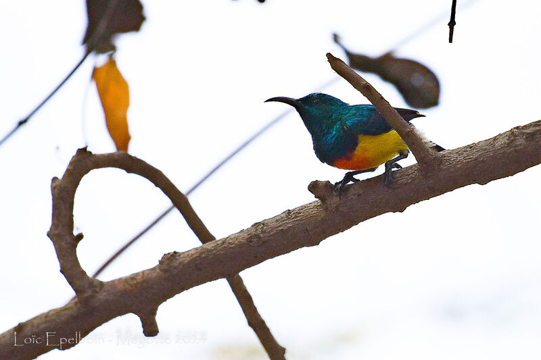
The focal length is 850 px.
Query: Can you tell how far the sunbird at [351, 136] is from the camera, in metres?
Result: around 0.445 m
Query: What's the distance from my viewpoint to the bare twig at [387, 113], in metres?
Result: around 0.387 m
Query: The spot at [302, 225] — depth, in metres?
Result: around 0.422 m
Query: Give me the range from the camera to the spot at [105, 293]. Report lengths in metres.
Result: around 0.442 m
